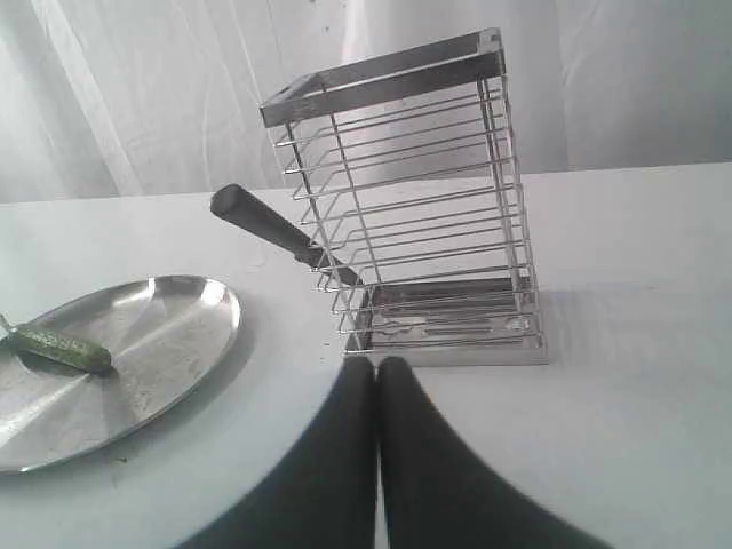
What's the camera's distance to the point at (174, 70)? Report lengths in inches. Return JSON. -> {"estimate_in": 36.8}
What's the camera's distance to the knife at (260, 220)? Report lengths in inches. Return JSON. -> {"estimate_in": 13.8}
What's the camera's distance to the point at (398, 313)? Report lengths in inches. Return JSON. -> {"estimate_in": 20.4}
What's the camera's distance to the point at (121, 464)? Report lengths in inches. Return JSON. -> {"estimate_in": 16.0}
